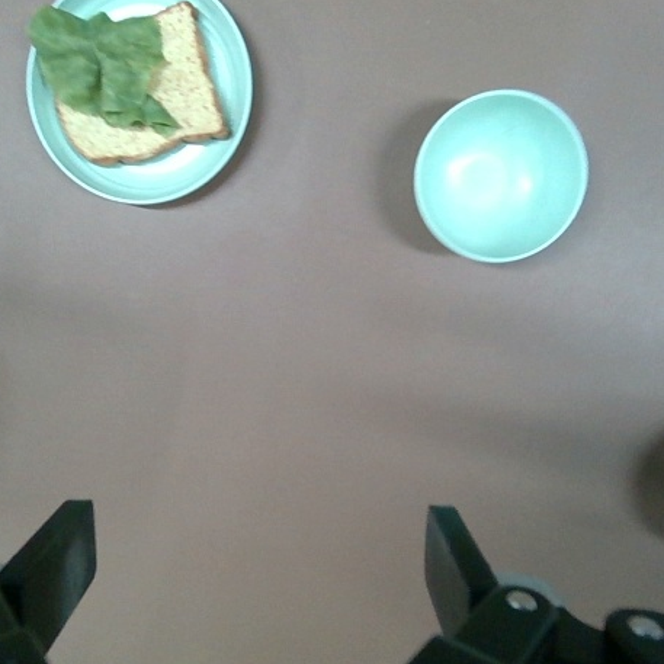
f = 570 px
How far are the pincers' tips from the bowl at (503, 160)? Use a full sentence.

From the end effector fingertips to the bowl at (503, 160) it is 0.430 m.

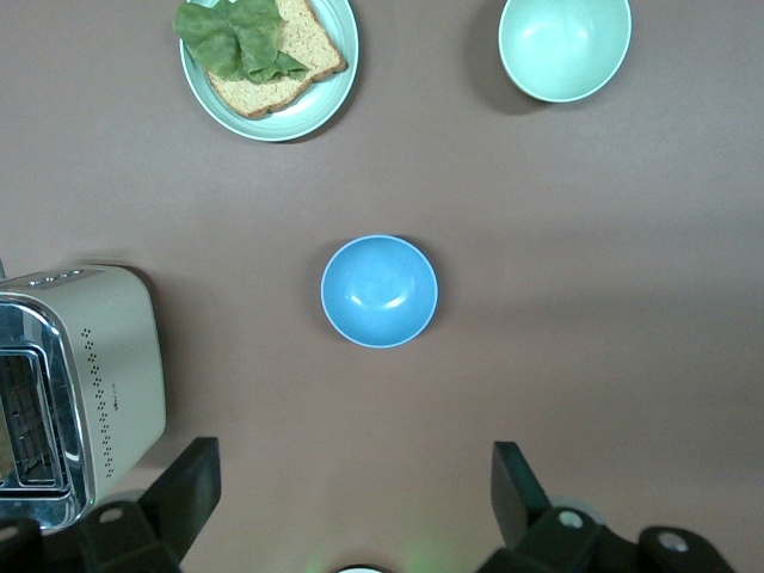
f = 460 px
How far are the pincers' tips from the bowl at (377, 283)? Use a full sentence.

From the end effector fingertips to the bowl at (377, 283) it is 0.428 m.

